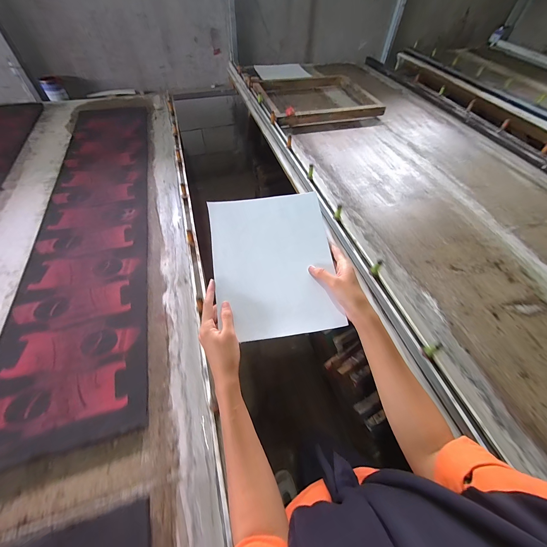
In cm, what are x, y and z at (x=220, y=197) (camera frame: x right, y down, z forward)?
(-47.6, -68.8, 226.6)

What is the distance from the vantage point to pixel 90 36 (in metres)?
1.44

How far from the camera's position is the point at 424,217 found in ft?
2.43

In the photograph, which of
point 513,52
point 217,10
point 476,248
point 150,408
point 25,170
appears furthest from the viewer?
point 513,52

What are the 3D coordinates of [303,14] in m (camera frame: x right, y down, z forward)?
(0.187, -1.616, 1.567)

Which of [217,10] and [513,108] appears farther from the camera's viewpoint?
[217,10]

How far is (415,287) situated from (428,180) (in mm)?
457

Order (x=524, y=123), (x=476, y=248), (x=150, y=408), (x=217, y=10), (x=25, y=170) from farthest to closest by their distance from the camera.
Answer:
1. (x=217, y=10)
2. (x=524, y=123)
3. (x=25, y=170)
4. (x=476, y=248)
5. (x=150, y=408)

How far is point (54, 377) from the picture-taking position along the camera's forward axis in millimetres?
472

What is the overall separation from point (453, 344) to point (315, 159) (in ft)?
2.31

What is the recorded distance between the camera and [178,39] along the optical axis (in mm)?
1560

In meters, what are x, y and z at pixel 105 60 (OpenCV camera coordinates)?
(-1.015, -1.288, 1.520)

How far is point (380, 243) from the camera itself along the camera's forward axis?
0.67 metres

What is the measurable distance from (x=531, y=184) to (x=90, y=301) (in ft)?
4.49

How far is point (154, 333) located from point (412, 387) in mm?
497

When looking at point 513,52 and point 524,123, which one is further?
point 513,52

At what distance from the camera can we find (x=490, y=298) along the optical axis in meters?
0.57

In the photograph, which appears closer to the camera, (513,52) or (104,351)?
(104,351)

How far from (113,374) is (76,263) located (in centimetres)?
32.2

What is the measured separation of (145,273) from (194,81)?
5.687 ft

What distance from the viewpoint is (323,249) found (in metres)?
0.44

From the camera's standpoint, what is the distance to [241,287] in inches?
16.33

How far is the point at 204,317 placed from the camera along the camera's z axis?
1.220 feet
